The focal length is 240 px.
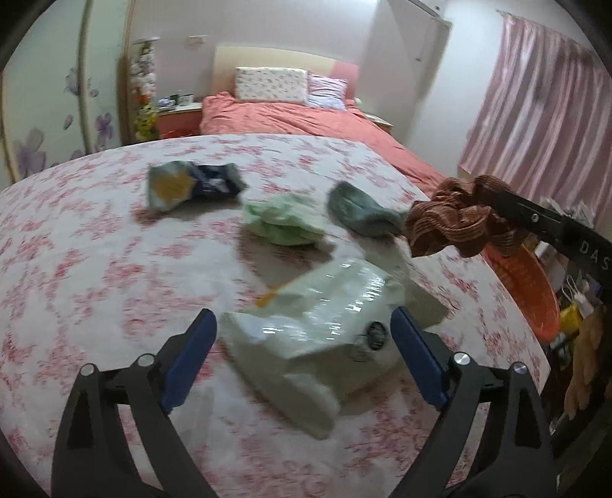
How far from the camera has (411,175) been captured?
1.14 meters

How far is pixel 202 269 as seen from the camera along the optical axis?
177 millimetres

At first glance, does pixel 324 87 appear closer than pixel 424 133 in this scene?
Yes

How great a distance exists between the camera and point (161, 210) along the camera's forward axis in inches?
8.13

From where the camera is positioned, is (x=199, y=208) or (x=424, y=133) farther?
(x=424, y=133)

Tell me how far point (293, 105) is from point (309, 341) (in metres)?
2.11

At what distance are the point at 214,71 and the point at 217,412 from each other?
91.77 inches

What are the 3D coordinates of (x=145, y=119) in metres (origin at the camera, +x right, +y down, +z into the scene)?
(-1.401, -1.149, 1.474)

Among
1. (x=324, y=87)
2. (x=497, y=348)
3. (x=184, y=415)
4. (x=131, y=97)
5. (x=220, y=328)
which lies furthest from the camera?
(x=324, y=87)

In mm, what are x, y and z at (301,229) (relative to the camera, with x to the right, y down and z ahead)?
(-4, -17, 192)

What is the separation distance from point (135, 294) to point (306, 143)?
39.1 cm

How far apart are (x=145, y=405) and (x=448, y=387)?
0.10 metres

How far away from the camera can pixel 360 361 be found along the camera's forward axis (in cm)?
12.5

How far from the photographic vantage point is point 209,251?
0.19 metres

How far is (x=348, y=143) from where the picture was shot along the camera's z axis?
477 mm

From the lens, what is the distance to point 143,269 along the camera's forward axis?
0.533ft

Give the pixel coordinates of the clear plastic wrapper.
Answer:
(325, 326)

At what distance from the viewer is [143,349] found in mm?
119
